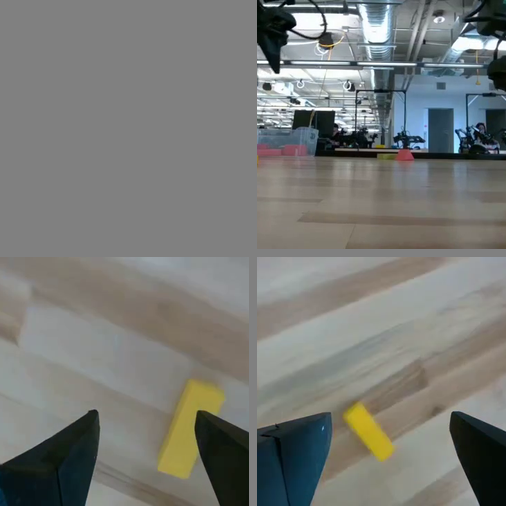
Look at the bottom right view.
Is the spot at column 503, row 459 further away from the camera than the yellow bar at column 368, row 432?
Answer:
no
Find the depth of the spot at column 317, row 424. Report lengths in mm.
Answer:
89 mm
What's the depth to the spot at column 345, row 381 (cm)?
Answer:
26.0 cm
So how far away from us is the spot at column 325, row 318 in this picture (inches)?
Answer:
9.7 in
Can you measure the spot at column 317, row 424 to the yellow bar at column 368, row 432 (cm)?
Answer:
17.7 cm
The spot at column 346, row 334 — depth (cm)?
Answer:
25.5 cm
